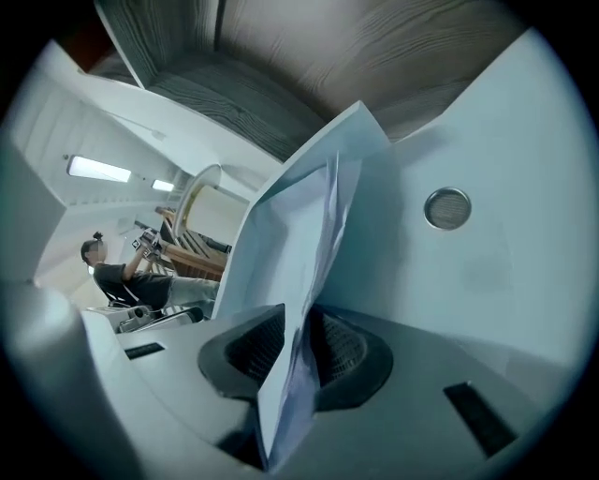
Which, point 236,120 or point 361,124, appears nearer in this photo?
point 361,124

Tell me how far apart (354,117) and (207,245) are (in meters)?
3.65

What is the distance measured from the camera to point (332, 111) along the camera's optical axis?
205 millimetres

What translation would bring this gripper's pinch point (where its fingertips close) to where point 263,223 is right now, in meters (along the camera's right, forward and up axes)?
(-0.046, 0.099, 0.075)

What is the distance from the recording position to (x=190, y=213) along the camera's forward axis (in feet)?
2.10

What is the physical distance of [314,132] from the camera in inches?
9.19

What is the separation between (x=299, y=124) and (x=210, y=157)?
0.98 meters

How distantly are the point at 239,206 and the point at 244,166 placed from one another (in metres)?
0.25

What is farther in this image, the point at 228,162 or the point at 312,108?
the point at 228,162

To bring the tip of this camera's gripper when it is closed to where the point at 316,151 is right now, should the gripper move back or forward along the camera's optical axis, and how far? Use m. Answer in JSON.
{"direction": "forward", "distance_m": 0.020}

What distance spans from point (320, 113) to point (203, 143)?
2.560ft

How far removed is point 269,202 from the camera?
185 millimetres

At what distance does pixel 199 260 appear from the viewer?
6.475 ft

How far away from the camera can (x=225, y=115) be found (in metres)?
0.17

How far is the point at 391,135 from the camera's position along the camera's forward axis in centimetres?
11.5

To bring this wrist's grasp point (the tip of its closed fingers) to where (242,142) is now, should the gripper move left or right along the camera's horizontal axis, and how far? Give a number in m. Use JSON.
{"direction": "left", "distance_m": 0.089}

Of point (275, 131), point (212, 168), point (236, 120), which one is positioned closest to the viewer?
point (236, 120)

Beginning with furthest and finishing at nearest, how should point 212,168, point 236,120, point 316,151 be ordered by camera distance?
point 212,168 → point 236,120 → point 316,151

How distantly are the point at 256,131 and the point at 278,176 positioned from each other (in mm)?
116

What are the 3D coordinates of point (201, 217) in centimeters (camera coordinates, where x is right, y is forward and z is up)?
(-53.7, 68.4, 11.6)

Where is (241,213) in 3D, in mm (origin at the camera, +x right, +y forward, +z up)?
(-351, 809, 149)

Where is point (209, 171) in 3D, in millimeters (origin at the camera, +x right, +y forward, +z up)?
(-558, 741, 414)

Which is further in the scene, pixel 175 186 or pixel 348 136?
pixel 175 186

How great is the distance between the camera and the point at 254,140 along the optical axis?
0.645 ft

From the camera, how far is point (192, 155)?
0.96m

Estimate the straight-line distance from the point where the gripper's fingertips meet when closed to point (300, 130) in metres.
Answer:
0.27

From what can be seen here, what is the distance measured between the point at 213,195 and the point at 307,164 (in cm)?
78.3
